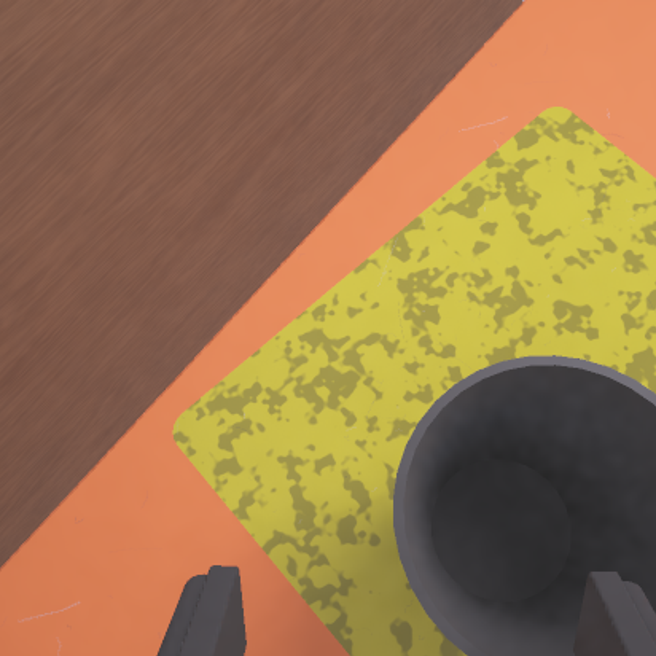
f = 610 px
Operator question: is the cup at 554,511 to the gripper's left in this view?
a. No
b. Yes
a. No
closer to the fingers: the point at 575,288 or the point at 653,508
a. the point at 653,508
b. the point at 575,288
a. the point at 653,508
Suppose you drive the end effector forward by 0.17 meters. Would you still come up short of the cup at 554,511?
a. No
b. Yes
a. No
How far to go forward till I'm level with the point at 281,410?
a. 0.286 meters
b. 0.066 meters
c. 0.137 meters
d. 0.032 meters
c. 0.137 meters
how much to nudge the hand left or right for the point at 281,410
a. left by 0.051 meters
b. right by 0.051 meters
a. left by 0.051 meters
